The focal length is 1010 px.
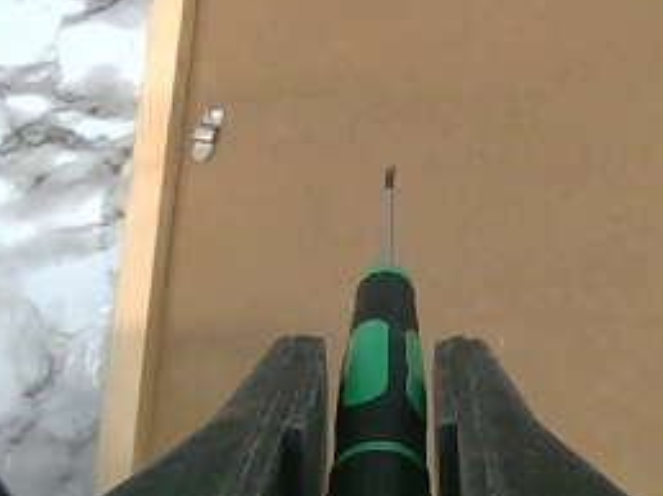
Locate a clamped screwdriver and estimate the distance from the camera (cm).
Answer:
(379,371), 14.0 cm

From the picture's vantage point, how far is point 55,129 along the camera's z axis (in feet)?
1.409

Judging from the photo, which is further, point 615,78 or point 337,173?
point 337,173

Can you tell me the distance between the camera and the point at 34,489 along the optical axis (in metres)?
0.395

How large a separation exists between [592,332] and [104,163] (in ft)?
0.684

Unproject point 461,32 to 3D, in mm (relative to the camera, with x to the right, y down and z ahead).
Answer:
(48, -80, 368)

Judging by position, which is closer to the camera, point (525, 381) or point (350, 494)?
point (350, 494)

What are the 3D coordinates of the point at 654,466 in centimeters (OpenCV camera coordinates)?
(10.3, 7.0, 31.5)

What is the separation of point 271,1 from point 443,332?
5.88 inches

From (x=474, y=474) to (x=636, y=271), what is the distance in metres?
0.252

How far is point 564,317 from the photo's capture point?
1.090 ft

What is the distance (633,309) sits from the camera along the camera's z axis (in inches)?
12.80

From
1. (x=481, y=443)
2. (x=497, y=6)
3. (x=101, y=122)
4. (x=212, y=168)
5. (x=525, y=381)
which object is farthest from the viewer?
(x=101, y=122)

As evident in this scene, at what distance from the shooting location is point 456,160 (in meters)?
0.357

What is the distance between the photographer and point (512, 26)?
14.23 inches

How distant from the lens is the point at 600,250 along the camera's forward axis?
0.333 meters

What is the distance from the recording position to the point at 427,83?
36.8cm

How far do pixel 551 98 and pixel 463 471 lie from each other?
0.277m
